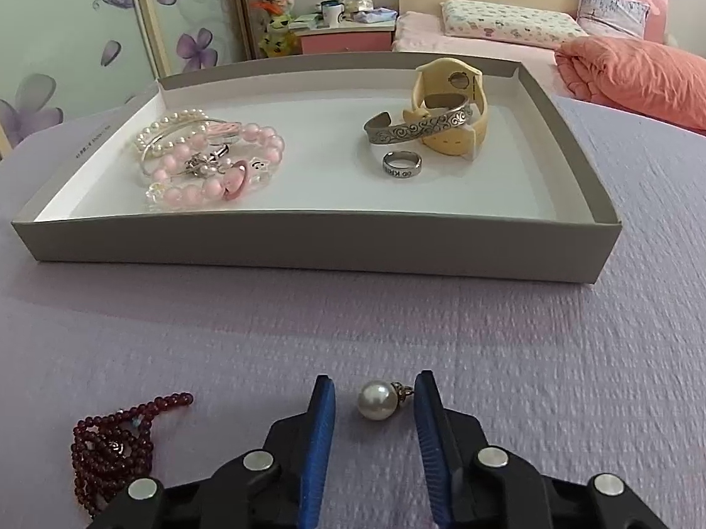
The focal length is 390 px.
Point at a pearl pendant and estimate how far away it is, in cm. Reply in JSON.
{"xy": [378, 399], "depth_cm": 11.9}
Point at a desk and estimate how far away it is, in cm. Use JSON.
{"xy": [659, 384], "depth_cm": 12.2}
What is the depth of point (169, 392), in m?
0.131
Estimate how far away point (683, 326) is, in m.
0.138
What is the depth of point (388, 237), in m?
0.144
